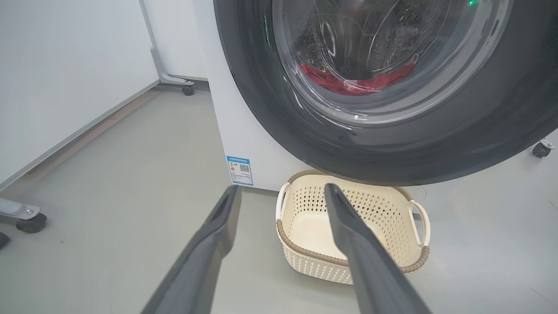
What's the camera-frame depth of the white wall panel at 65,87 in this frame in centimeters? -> 68
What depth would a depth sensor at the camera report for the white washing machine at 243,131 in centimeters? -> 50
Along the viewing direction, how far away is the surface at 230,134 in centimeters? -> 52
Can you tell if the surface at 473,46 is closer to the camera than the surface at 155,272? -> yes
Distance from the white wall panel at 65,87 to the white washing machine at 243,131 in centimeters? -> 68
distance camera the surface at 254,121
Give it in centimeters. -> 48
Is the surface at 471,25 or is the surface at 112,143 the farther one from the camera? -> surface at 112,143
